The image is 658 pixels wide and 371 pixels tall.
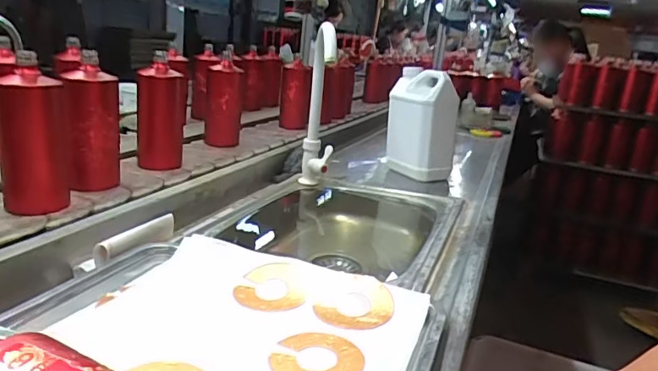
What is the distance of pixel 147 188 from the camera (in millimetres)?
811

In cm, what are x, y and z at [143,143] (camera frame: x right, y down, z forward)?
(-41.8, -9.4, 115.2)

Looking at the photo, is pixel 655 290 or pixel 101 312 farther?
pixel 655 290

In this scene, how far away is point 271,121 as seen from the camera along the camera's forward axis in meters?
1.554

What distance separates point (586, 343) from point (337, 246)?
1748mm

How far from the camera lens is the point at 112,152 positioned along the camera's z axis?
0.826 meters

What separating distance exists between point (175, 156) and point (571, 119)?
5.319 ft

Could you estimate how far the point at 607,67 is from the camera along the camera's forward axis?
212.9 centimetres

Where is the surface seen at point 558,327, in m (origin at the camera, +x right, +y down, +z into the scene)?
(0.951, 0.587, 2.120)

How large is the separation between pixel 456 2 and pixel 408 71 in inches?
50.33

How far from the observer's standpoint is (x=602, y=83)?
2.086 metres

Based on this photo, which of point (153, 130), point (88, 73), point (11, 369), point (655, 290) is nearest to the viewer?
point (11, 369)

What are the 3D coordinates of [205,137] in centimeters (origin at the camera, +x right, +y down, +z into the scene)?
(-29.3, -11.4, 121.7)

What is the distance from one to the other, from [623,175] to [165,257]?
6.669 feet

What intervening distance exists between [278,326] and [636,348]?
192.9 cm

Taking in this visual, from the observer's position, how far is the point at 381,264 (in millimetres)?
773

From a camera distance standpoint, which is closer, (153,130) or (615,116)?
(153,130)

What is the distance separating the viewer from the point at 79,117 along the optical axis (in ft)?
2.527

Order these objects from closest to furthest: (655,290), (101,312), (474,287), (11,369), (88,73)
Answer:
1. (11,369)
2. (101,312)
3. (474,287)
4. (88,73)
5. (655,290)

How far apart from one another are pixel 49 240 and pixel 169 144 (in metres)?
0.573

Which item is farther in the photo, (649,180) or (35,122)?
(649,180)

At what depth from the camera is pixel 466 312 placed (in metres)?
0.550

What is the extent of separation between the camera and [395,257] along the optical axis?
79.0 cm
